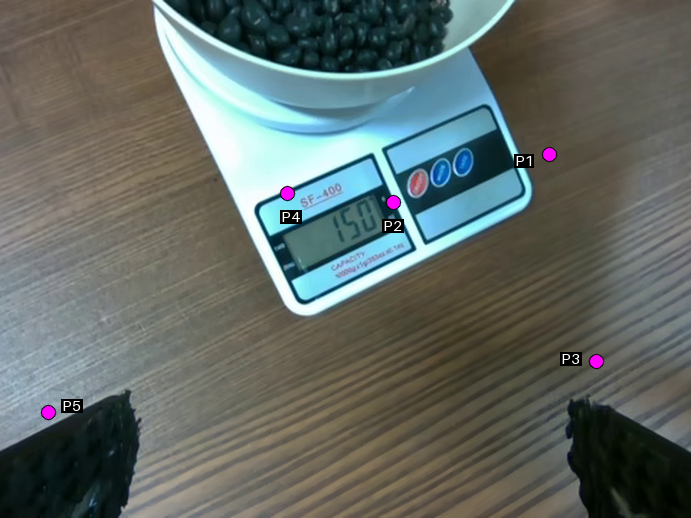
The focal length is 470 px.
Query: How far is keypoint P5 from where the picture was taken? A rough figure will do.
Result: I'd estimate 23 cm.
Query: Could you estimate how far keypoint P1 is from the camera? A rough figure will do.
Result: Estimated at 28 cm.
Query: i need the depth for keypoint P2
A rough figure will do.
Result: It's 25 cm away.
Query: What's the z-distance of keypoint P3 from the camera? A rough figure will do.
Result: Around 27 cm.
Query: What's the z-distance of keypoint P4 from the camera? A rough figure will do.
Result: Keypoint P4 sits about 24 cm away.
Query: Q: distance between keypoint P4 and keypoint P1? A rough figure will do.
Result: Around 16 cm.
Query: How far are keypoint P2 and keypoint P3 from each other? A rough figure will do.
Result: ~16 cm
